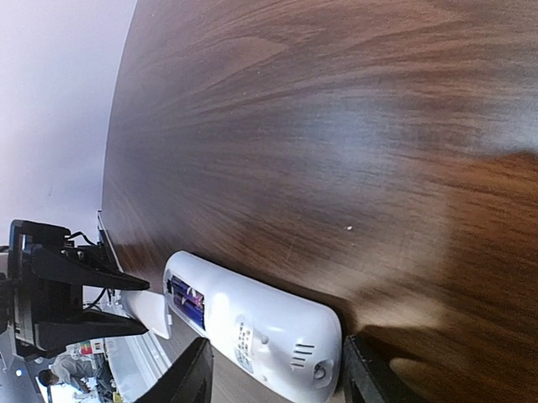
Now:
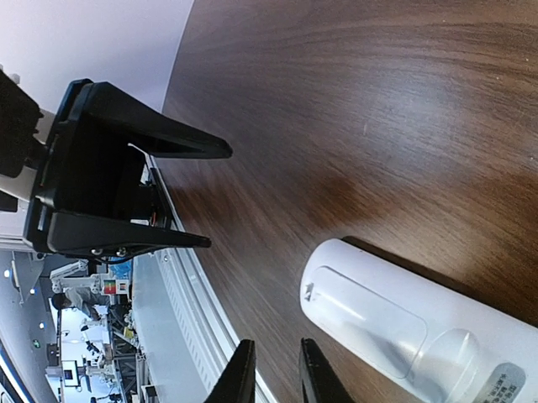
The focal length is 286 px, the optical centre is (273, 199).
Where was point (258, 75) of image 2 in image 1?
[147, 143]
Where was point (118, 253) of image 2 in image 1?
moved
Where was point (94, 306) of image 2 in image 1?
[83, 379]
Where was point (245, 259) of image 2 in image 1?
[153, 281]
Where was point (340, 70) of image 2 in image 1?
[177, 132]
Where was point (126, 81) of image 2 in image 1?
[72, 156]
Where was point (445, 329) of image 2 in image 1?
[208, 283]
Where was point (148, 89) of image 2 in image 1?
[91, 161]
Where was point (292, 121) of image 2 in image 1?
[161, 174]
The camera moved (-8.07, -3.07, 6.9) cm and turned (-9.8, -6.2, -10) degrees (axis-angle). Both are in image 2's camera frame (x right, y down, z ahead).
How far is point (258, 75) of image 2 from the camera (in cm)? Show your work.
Match in image 1: (147, 143)
Lens distortion: too large to triangulate
Depth ≈ 22.7 cm
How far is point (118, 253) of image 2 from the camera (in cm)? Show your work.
Match in image 1: it moved, so can't triangulate
Depth ≈ 14.7 cm
